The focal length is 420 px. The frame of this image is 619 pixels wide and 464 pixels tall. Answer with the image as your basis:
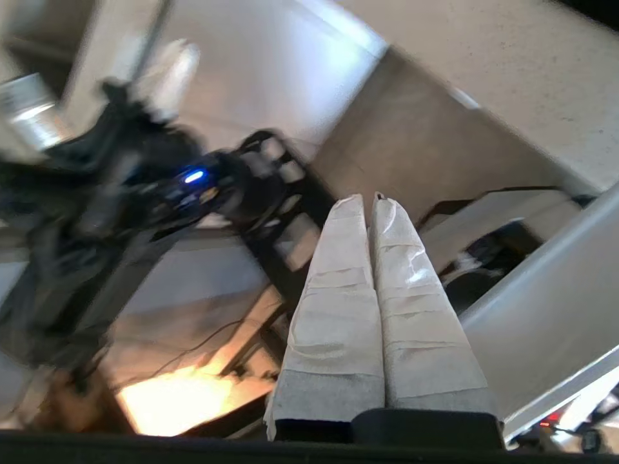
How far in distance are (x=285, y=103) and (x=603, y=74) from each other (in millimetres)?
917

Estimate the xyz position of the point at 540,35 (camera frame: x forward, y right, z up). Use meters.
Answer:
(0.339, 0.195, 0.166)

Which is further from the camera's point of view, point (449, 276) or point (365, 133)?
point (365, 133)

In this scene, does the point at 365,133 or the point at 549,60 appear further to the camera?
the point at 365,133

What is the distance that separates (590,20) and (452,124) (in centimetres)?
87.2

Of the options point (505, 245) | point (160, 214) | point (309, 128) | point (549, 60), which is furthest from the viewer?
point (309, 128)

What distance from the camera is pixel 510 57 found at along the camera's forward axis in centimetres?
35.3

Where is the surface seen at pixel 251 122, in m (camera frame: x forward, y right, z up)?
(1.123, -0.154, 0.297)

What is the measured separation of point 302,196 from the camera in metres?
0.531

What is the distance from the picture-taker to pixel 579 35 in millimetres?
321

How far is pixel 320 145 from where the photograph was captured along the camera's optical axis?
1.405 metres

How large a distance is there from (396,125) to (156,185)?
0.998 m

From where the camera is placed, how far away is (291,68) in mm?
1063

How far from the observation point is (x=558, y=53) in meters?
0.331

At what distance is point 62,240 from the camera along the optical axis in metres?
0.417

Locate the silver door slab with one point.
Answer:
(607, 282)

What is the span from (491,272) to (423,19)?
2.317ft

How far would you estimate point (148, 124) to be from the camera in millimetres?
382
